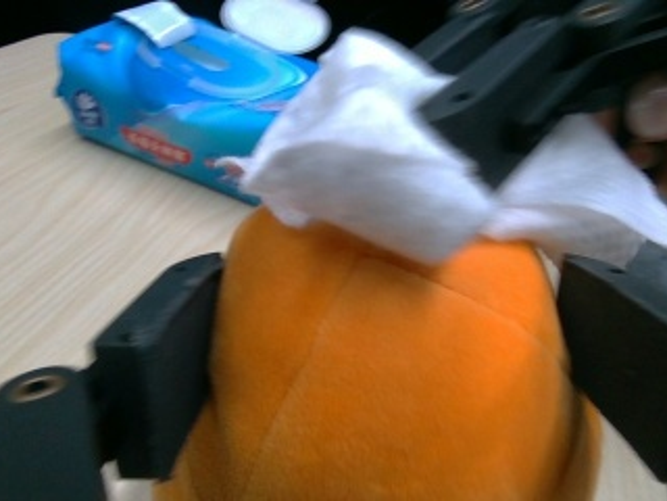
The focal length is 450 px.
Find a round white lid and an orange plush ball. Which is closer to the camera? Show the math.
Round white lid: at (274, 21), depth ≈ 36.3 cm
Orange plush ball: at (378, 416), depth ≈ 6.6 cm
Comparison: 6.6 < 36.3
Closer: orange plush ball
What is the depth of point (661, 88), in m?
0.108
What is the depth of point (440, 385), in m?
0.067
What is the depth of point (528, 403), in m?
0.072
